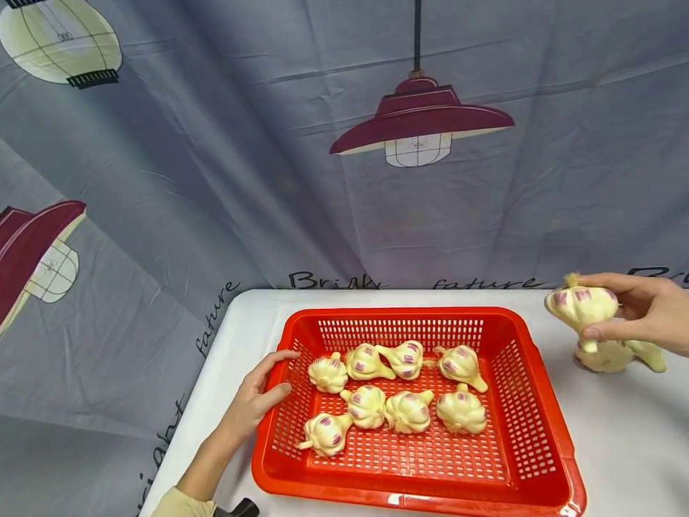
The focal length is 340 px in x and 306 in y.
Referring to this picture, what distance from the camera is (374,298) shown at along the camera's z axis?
65.4cm

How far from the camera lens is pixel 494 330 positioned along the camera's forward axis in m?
0.51

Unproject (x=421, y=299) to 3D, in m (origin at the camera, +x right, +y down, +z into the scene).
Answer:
(0.141, 0.084, 0.639)

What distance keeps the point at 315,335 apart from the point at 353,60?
432mm

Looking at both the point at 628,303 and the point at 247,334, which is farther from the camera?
the point at 247,334

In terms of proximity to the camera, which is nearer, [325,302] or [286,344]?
[286,344]

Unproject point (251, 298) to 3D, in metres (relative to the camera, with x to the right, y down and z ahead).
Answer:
(-0.202, 0.095, 0.728)

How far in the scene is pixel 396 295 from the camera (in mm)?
654

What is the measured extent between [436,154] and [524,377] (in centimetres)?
33.6

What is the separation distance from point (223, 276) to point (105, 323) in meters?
0.30

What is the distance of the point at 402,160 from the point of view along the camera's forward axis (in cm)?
42.7

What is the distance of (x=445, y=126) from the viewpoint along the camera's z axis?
0.39 metres

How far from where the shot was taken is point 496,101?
1.216 ft

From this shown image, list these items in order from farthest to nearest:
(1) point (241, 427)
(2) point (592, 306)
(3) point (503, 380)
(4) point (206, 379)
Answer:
(4) point (206, 379) → (3) point (503, 380) → (1) point (241, 427) → (2) point (592, 306)

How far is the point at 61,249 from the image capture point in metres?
0.37

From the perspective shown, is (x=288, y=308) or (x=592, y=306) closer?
(x=592, y=306)

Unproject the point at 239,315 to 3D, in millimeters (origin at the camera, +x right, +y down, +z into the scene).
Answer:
(-223, 133, 707)

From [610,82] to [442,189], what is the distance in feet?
0.65

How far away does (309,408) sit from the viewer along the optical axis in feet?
1.71

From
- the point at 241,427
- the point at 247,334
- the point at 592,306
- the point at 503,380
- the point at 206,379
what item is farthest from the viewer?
the point at 247,334

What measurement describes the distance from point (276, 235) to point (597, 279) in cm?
43.9

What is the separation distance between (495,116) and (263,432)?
1.627 feet

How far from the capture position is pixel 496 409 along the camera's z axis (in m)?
0.49
